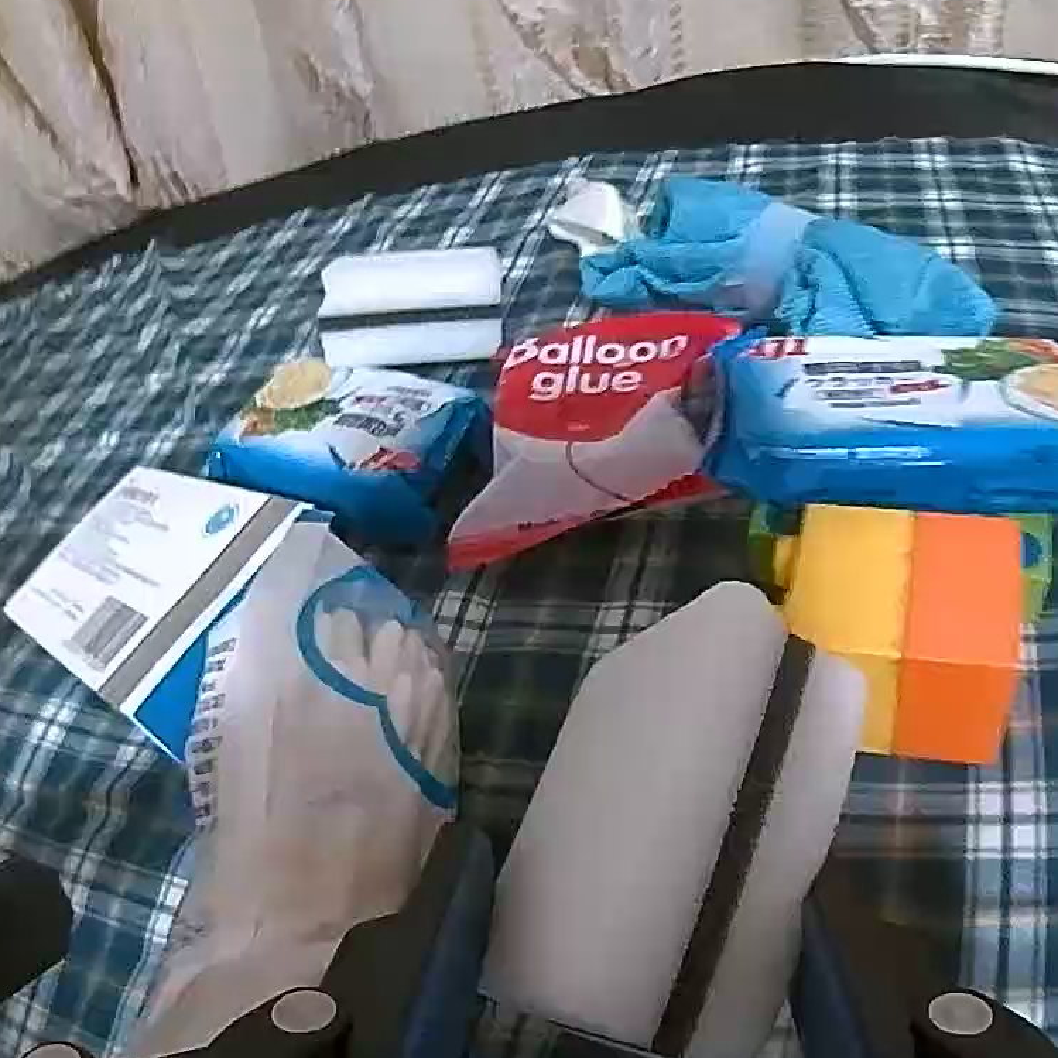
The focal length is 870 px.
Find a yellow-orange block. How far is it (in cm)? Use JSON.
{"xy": [910, 636], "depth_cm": 12.9}
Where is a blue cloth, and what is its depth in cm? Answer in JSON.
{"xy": [797, 270], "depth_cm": 19.0}
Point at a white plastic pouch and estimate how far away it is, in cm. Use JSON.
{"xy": [328, 777], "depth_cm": 12.0}
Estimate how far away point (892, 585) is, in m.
0.135
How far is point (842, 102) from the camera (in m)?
0.340
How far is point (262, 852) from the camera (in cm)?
11.2
